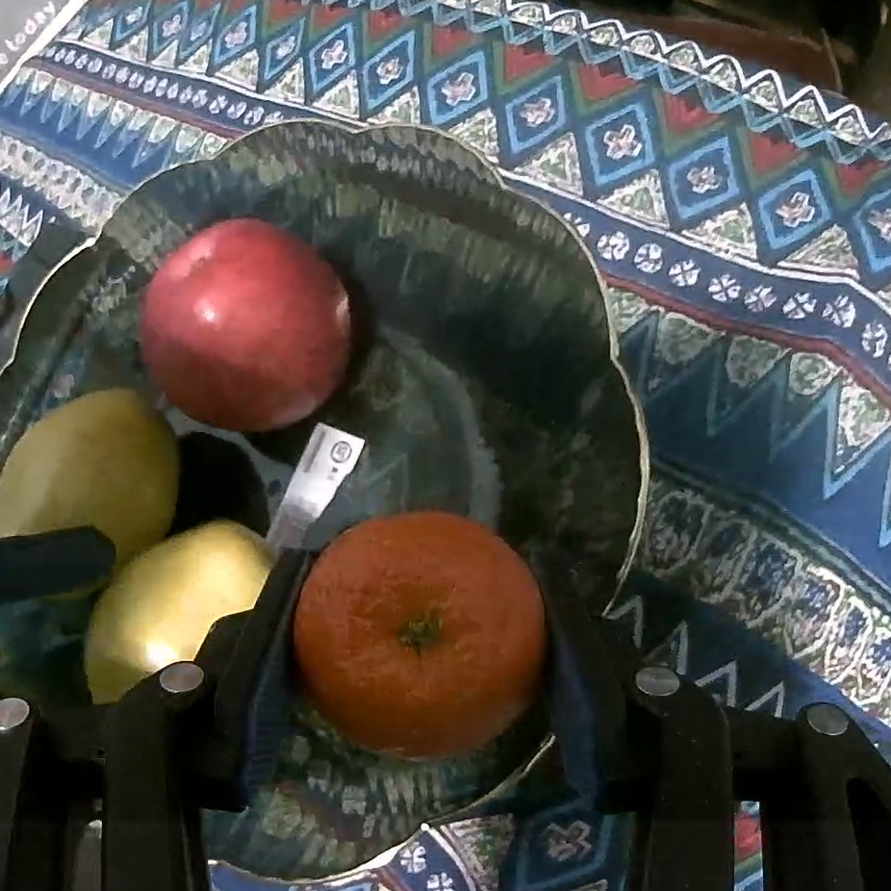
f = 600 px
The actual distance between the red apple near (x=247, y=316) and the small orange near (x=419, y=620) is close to one hundred twelve millimetres.
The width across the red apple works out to sixty-seven millimetres.
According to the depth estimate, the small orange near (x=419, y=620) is eighty-seven millimetres from the camera.
